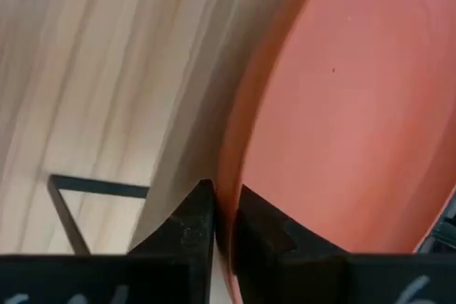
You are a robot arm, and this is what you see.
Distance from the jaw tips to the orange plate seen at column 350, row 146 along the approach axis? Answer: Around 4.9 centimeters.
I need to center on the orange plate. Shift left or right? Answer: Right.
